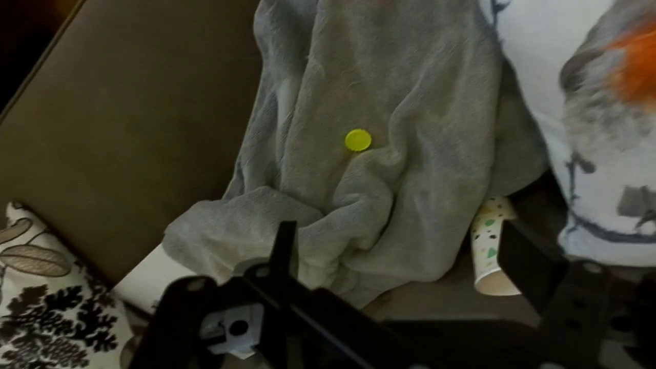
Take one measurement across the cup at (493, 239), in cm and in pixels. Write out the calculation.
True size ≈ 12.3 cm
Opposite edges: (491, 198), (497, 296)
Size in the image = √((497 - 491)² + (296 - 198)²) = 98 px
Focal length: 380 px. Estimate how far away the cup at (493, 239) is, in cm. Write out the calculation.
Depth = focal length · true size / size in the image = 380 · 12.3 / 98 = 47.7 cm
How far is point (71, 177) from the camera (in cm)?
55.4
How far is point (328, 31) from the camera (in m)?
0.402
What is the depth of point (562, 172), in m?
0.349
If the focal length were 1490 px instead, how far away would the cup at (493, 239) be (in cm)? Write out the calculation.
Depth = focal length · true size / size in the image = 1490 · 12.3 / 98 = 187.0 cm
